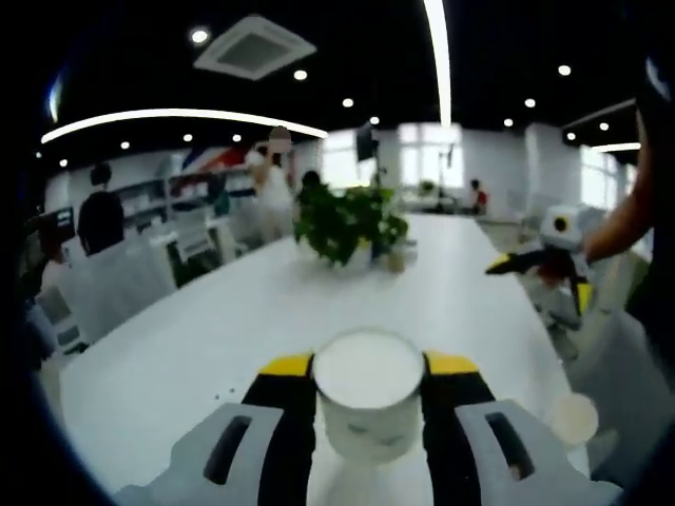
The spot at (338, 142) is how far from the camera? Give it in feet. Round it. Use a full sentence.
From the viewpoint of this photo, the spot at (338, 142) is 18 ft away.

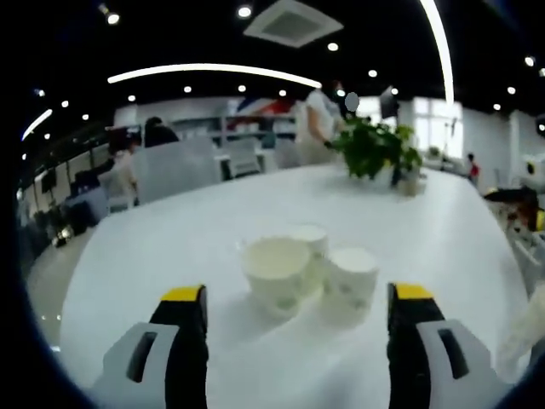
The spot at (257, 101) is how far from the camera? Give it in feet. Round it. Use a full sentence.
From the viewpoint of this photo, the spot at (257, 101) is 16 ft away.

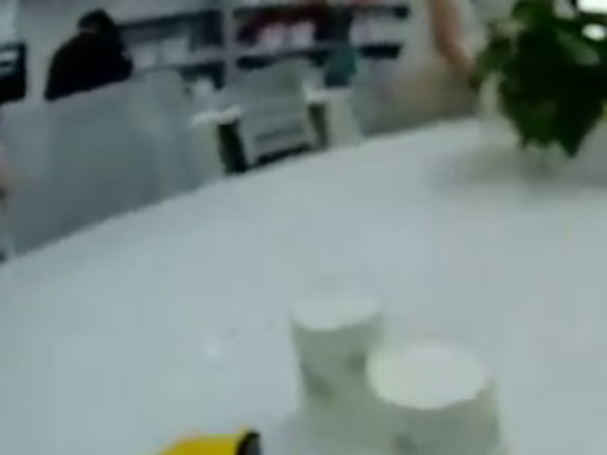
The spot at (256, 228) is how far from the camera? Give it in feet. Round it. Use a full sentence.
From the viewpoint of this photo, the spot at (256, 228) is 2 ft away.

